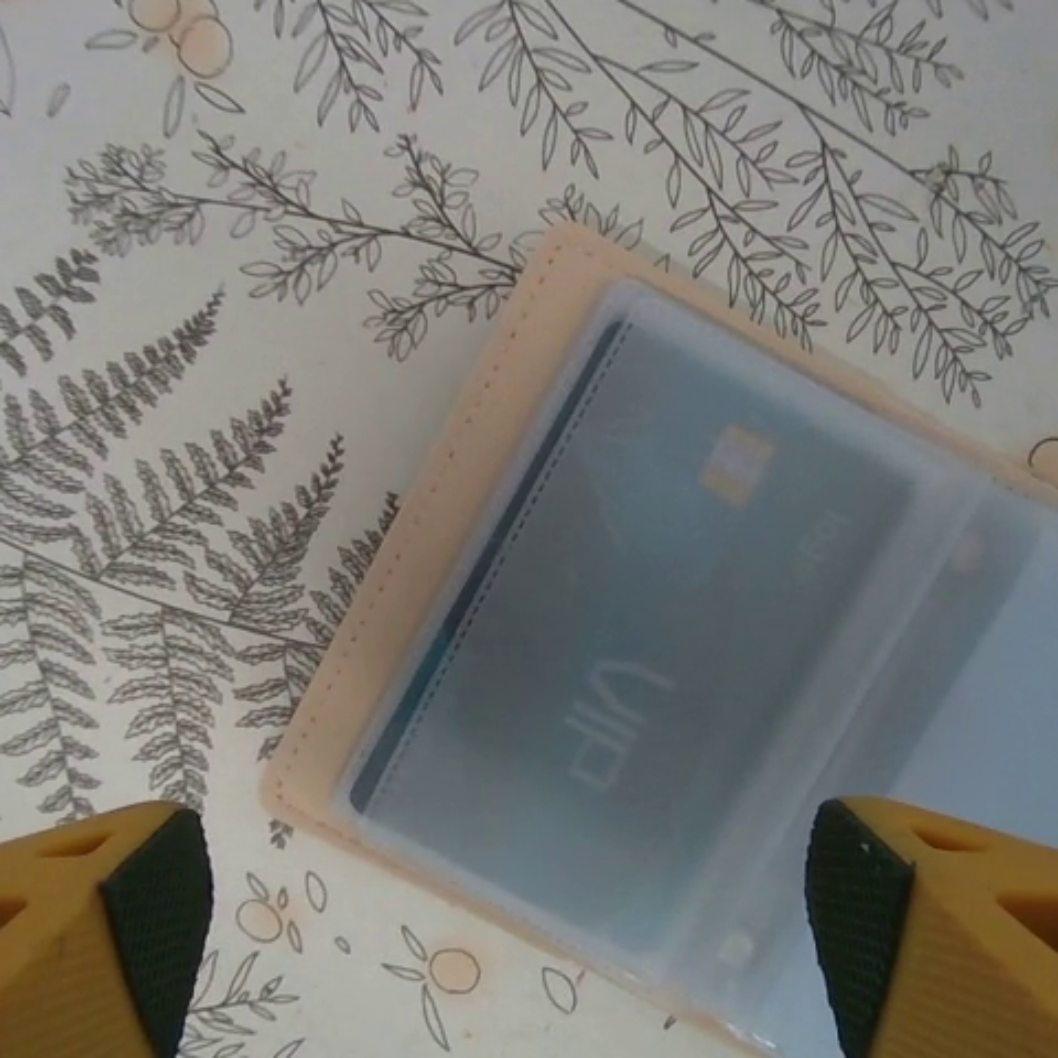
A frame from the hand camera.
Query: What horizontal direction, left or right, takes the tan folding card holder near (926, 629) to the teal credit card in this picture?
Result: left
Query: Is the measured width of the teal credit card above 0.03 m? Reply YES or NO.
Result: YES
